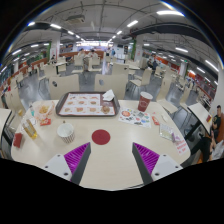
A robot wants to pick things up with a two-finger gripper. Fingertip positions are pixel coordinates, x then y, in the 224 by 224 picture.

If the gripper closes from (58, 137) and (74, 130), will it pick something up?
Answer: Yes

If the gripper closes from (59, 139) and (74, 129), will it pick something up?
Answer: Yes

